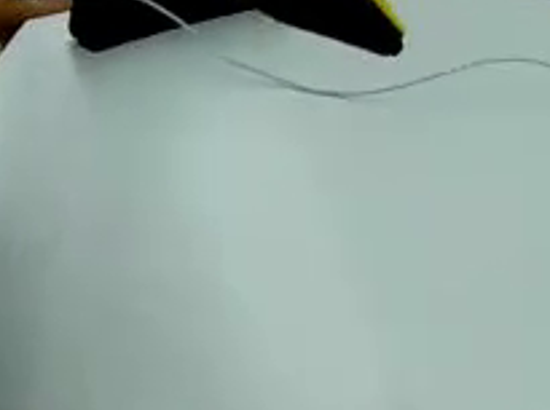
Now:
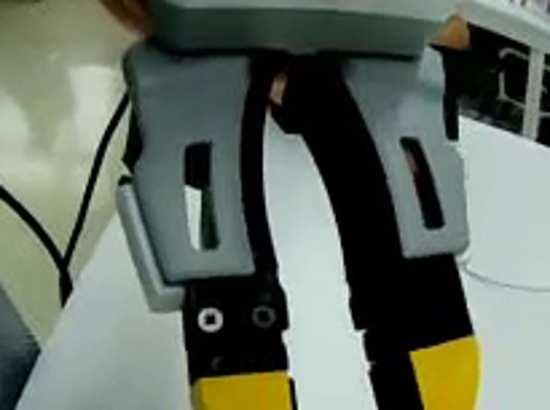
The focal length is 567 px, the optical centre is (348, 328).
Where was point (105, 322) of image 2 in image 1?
out of view
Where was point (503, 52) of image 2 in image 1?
out of view
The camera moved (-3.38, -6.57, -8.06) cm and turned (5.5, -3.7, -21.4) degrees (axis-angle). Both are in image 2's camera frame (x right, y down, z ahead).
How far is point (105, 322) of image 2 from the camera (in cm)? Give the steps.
Match in image 1: out of view, so can't triangulate
Depth: about 30.8 cm
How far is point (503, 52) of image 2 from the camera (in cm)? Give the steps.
Match in image 1: out of view, so can't triangulate
Depth: about 210.7 cm
